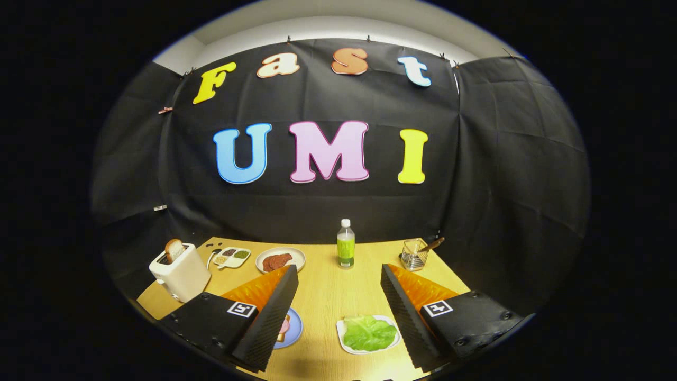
the small divided dish located at [231, 256] → the wooden table located at [322, 296] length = 0.443 m
the wooden table located at [322, 296] camera range = 0.437 m
viewer distance to the small divided dish located at [231, 256] = 0.586 m
